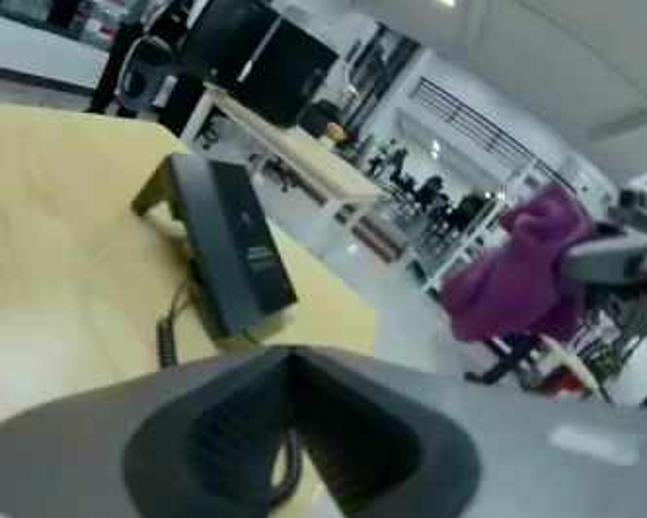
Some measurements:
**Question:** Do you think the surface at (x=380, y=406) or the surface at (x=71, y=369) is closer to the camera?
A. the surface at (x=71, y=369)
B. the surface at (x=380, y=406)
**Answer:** B.

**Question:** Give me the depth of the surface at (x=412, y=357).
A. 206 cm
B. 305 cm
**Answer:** A.

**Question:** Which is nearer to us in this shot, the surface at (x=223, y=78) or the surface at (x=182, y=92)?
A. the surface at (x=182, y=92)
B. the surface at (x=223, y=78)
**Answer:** B.

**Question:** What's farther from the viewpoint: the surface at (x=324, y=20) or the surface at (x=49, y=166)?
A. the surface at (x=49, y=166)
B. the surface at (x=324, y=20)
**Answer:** B.

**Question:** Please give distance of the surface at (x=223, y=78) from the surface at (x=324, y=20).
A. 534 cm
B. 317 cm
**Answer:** B.

